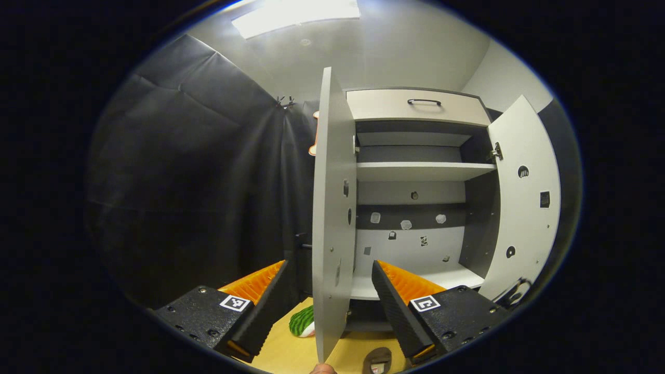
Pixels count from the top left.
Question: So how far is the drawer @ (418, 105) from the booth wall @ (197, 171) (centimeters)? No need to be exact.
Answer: 76 cm

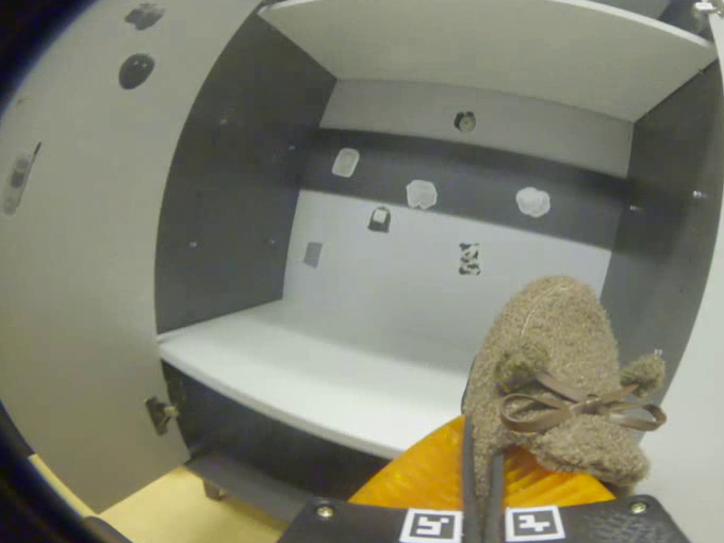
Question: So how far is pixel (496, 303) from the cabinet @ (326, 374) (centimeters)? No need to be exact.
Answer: 26 cm

